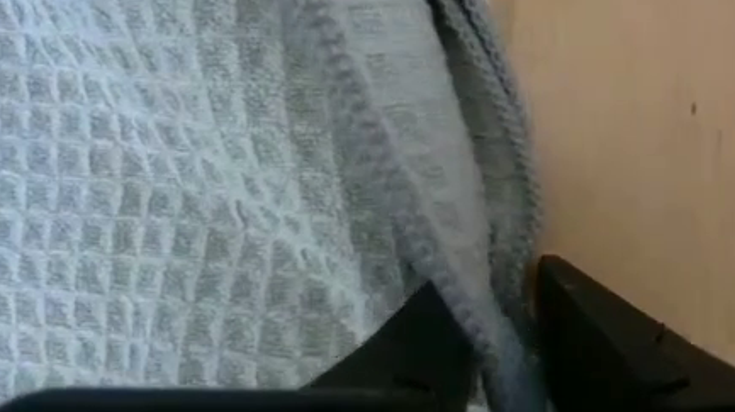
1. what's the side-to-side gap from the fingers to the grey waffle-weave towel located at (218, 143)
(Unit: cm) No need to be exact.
left 6 centimetres
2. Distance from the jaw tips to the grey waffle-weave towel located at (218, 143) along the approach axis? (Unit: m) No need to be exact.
about 0.02 metres
